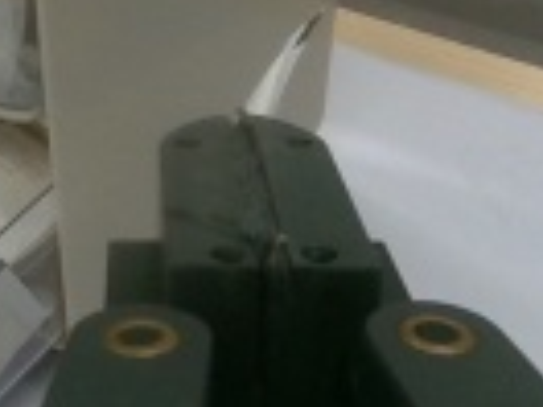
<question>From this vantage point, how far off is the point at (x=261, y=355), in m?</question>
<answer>0.084 m</answer>
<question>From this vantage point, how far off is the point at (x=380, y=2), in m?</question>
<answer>1.914 m</answer>
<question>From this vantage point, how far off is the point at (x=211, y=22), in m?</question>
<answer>0.268 m</answer>
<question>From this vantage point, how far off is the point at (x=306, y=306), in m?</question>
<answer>0.082 m</answer>
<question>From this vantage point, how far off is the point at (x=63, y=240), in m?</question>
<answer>0.248 m</answer>
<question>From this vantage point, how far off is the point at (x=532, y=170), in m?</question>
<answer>0.398 m</answer>
